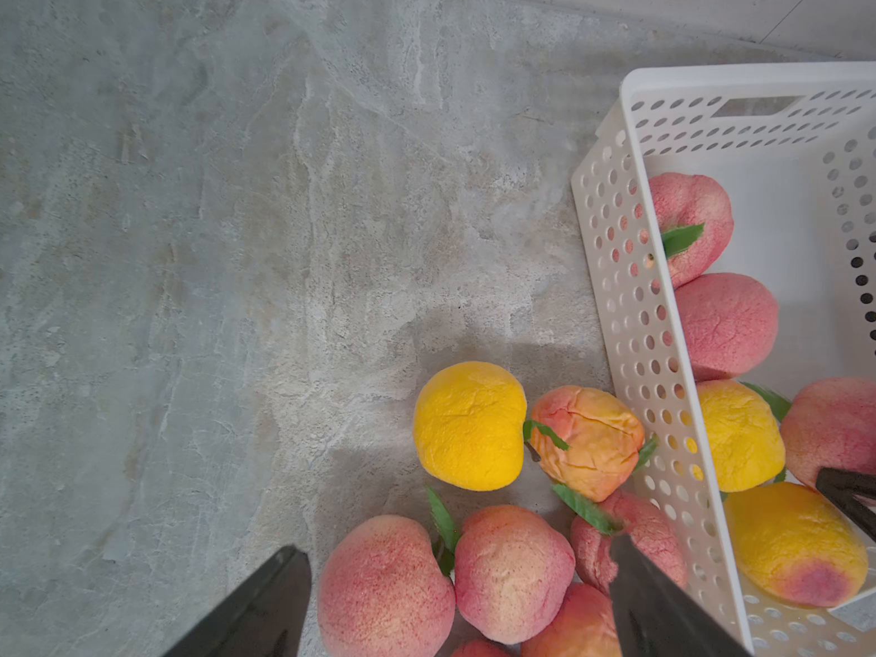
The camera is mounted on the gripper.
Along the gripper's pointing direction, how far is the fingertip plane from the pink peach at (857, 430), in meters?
0.119 meters
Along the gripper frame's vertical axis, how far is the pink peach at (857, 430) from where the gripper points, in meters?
Down: 0.059 meters
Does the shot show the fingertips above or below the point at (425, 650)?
Above
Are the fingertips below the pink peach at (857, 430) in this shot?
Yes
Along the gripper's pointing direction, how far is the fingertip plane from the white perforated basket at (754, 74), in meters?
0.211 meters
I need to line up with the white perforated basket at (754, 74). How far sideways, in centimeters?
Right: 17.7 centimeters
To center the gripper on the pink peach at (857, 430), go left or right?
Right
